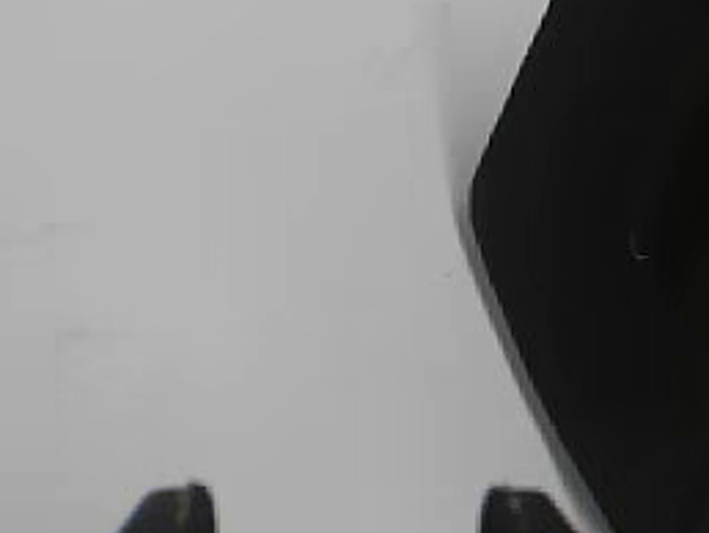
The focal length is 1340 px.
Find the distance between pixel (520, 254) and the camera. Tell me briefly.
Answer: Roughly 41.9 cm.
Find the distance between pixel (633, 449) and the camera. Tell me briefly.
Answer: Roughly 37.2 cm.
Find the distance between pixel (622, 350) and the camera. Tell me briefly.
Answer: Roughly 36.8 cm.
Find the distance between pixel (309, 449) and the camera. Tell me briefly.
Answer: Roughly 40.1 cm.
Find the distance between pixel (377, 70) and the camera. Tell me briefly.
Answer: Roughly 51.3 cm.
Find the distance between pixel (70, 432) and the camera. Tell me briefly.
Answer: Roughly 40.1 cm.
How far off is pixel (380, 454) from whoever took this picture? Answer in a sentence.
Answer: The depth is 40.1 cm.
